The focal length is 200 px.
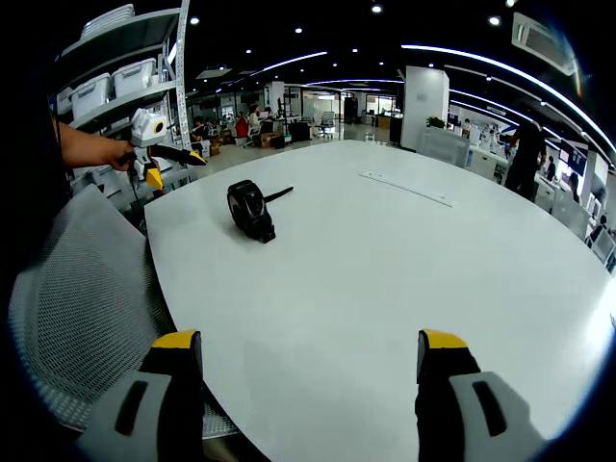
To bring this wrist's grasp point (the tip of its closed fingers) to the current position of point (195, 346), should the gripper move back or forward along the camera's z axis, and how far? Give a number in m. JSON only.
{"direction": "back", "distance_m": 0.040}

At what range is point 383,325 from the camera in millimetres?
199

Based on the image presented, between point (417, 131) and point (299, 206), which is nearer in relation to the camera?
point (299, 206)

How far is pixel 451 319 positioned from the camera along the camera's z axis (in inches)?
7.54

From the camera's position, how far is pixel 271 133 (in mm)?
4197

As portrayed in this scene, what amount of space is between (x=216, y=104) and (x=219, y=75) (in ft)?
3.821

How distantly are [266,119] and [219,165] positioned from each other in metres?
1.803

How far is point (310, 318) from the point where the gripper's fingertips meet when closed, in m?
0.091

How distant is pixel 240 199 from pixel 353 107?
602.3 cm

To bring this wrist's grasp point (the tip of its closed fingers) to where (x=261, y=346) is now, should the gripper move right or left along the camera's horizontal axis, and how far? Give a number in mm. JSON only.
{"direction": "left", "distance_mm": 56}

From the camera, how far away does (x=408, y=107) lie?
4.203 metres

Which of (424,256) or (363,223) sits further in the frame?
(363,223)

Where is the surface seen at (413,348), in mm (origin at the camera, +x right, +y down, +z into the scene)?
(106, 116, 171)

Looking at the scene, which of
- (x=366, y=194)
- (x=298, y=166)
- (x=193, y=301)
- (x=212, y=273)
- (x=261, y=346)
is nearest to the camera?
(x=261, y=346)

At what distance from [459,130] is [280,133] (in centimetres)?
472.0

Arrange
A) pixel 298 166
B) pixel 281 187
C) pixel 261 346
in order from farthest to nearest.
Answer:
1. pixel 298 166
2. pixel 281 187
3. pixel 261 346

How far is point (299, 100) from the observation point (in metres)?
5.050

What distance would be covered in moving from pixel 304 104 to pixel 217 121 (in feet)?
8.803

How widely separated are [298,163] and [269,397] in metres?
0.700

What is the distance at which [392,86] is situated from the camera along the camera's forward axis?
176.07 inches

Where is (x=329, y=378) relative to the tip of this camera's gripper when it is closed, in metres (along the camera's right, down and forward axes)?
(0.012, 0.068, 0.030)

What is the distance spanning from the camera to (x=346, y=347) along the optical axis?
18.1cm

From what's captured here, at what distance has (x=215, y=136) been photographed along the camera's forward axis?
15.627ft

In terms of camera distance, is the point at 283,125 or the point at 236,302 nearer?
the point at 236,302

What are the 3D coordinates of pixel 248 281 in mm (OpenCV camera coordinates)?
(-84, 58, 258)

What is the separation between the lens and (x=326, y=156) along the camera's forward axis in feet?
2.563

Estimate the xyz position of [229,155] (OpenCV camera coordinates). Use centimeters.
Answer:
(-180.1, -181.1, 394.6)
